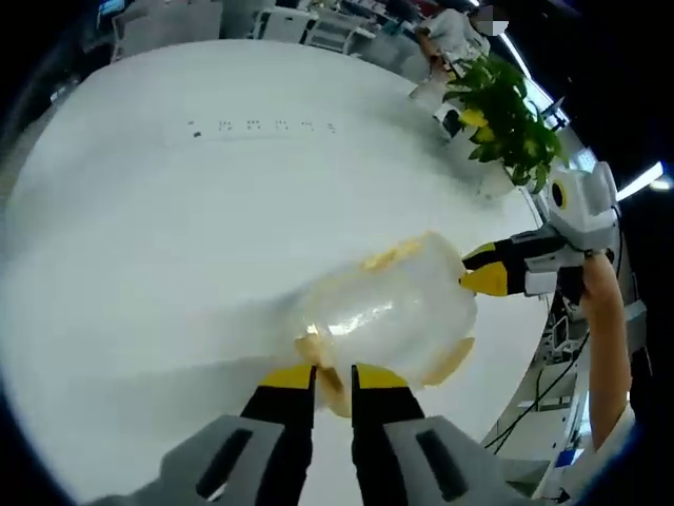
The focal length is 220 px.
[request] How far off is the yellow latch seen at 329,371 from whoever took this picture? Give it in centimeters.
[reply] Approx. 11.2 cm
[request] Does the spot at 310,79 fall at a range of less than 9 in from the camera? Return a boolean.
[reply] False
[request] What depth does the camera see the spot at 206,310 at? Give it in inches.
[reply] Approx. 6.5 in
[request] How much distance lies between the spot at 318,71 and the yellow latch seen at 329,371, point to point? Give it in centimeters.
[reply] Approx. 63.0 cm
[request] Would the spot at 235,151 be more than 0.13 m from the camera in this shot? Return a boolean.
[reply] True
